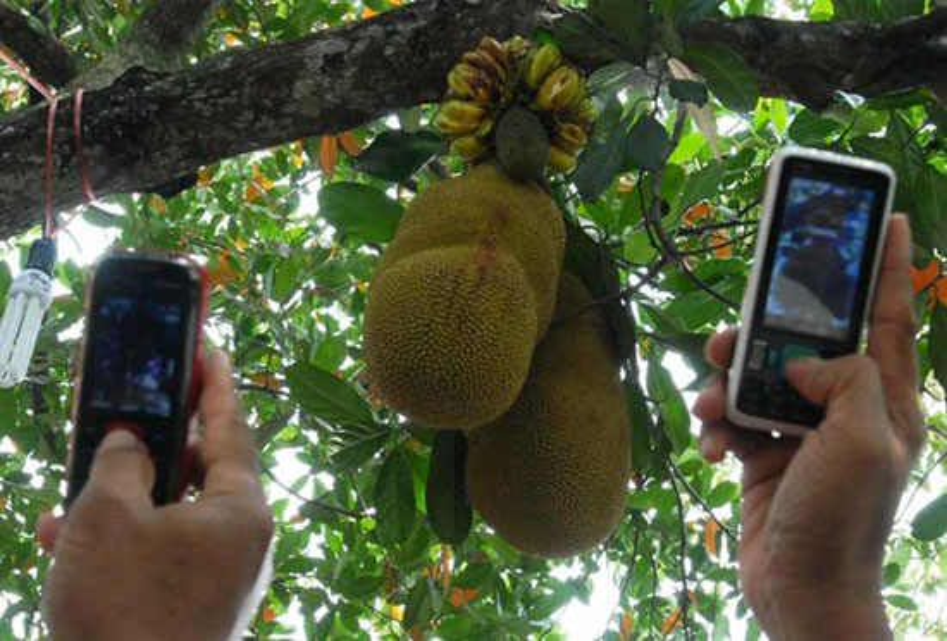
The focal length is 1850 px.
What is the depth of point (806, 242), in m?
0.718
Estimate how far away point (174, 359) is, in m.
0.691
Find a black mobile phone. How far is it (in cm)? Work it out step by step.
Location: (806, 280)
Endpoints: (761, 428), (844, 155)
Apparent size = sqrt((844 - 761)^2 + (428 - 155)^2) = 285 px
Physical size: about 11.0 cm
Depth = focal length * physical size / apparent size = 1850 * 11.0 / 285 = 71.4 cm
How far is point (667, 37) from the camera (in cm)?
90.3
